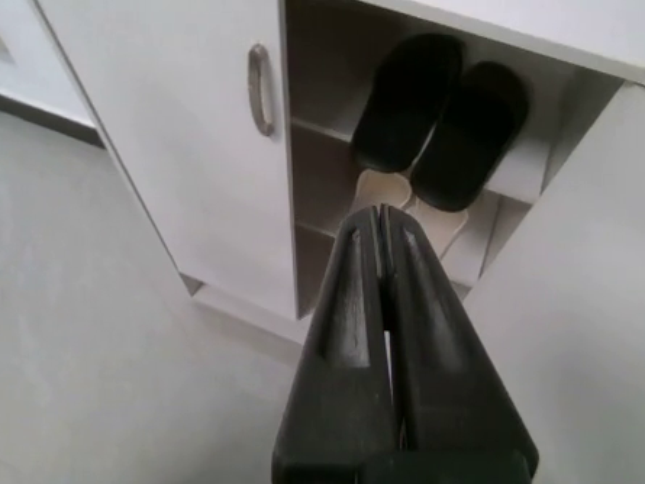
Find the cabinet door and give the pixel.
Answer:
[638,322]

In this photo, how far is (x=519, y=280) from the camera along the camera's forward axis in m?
0.540

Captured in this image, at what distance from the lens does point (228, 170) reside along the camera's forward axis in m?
0.608

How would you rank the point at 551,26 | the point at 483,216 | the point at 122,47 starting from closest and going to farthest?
the point at 551,26 < the point at 122,47 < the point at 483,216

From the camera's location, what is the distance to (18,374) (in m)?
1.077

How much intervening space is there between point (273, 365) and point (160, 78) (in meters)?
0.725

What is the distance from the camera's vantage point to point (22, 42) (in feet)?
3.615

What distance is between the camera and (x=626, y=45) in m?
0.323

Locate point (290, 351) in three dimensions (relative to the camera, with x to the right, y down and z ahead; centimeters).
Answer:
(-7.1, 24.8, 109.2)

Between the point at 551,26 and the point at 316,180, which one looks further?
the point at 316,180

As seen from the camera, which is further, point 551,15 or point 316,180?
point 316,180

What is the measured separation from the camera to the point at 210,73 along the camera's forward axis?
1.566ft

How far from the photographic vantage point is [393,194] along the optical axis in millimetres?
800

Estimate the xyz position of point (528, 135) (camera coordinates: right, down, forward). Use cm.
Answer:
(26.6, -13.8, 60.5)

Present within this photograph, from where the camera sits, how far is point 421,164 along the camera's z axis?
22.17 inches

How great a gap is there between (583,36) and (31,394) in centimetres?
118.9

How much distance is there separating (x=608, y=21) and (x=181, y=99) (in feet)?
1.331

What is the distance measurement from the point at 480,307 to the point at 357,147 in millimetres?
279
